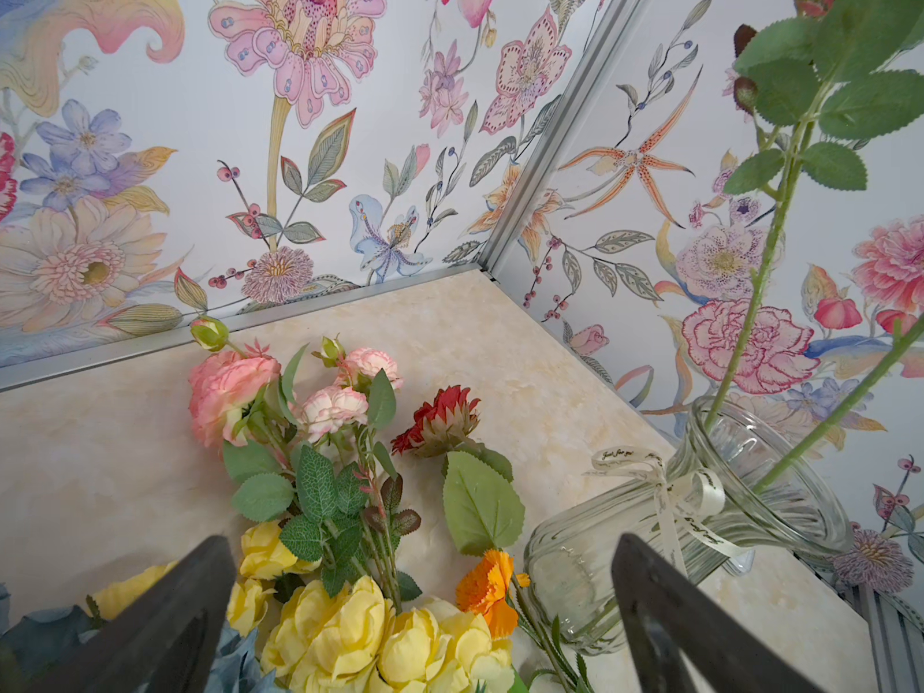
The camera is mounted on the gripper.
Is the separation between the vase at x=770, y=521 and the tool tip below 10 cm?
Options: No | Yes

No

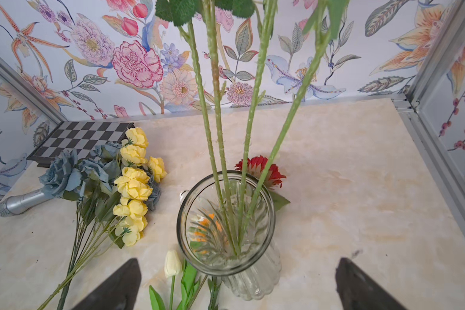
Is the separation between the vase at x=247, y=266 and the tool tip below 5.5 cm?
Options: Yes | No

No

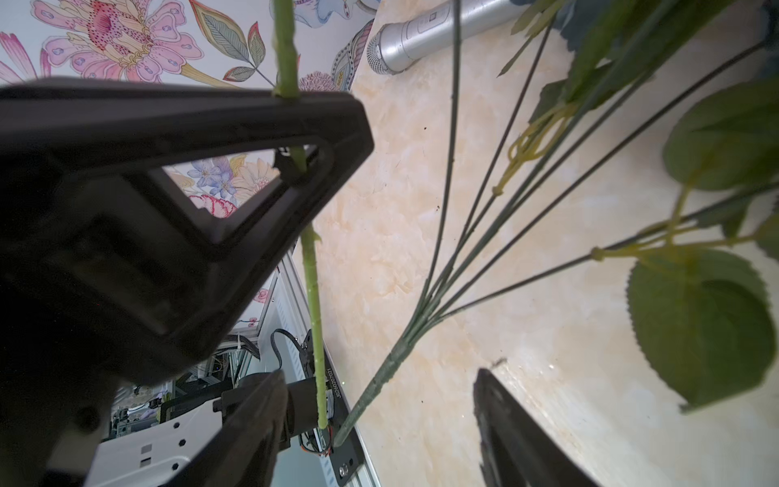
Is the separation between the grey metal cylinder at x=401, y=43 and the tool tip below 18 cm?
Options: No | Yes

No

